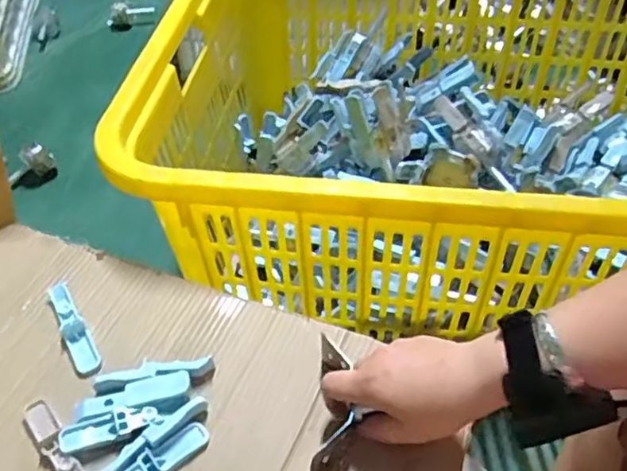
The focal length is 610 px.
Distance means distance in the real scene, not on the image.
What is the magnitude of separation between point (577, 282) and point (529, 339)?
26.4 centimetres

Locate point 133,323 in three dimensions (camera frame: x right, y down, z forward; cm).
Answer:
(-16.4, 8.0, 56.2)

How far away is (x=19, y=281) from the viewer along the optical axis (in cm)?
60.0

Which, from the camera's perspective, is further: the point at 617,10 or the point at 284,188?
the point at 617,10

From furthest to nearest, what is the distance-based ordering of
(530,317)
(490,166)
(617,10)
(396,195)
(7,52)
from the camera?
(7,52) > (617,10) > (490,166) > (396,195) > (530,317)

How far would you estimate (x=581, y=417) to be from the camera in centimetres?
41.1

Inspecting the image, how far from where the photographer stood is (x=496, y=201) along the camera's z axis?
1.761 ft

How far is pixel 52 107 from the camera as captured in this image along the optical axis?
5.027 ft

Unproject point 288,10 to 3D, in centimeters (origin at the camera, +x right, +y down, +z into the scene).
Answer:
(-4.6, -40.3, 110.3)

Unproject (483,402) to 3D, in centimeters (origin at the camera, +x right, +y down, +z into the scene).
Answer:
(11.0, 10.8, 39.8)

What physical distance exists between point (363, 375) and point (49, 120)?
1.31 m

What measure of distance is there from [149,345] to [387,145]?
1.378 ft

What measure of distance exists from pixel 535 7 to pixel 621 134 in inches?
26.50

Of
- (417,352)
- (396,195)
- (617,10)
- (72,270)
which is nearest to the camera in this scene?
(417,352)

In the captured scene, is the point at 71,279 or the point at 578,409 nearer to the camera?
the point at 578,409

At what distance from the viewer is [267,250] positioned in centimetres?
66.5

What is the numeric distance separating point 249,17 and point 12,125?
684mm

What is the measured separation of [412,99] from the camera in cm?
102.1

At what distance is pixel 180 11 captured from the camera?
80.8 centimetres

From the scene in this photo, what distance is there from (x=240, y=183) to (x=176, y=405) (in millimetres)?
201

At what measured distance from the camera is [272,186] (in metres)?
0.56

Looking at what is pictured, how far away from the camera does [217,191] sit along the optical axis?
1.840ft

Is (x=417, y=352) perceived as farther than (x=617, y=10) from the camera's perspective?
No
